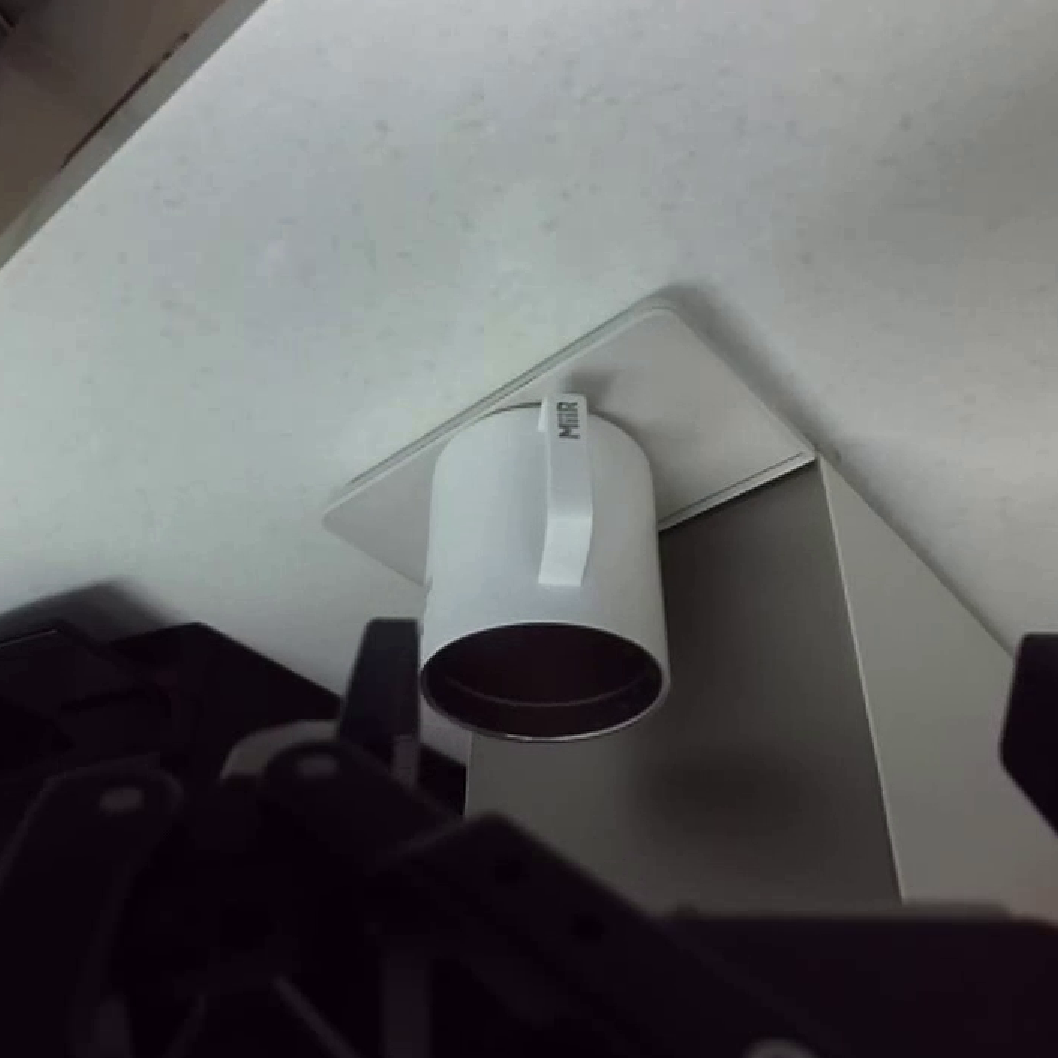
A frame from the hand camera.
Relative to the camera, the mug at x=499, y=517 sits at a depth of 36.4 cm.
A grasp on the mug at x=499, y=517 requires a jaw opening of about 8.0 cm.
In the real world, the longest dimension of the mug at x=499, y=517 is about 12.6 cm.
